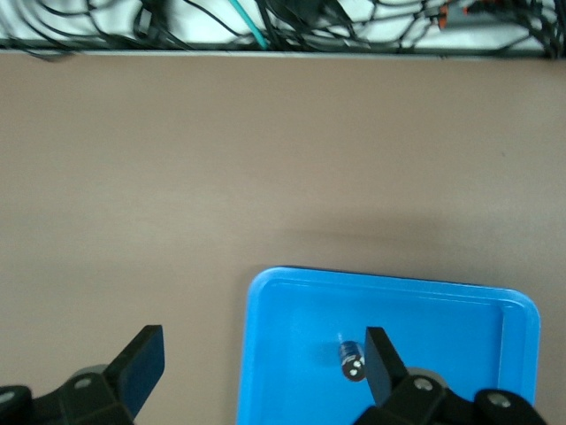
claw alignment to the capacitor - Right: 3.4 inches and down: 4.5 inches.
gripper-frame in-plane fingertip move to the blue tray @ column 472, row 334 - Right: 9.3 inches and down: 4.0 inches.
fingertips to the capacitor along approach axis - 8.9 inches.
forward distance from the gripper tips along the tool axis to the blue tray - 9.5 inches.
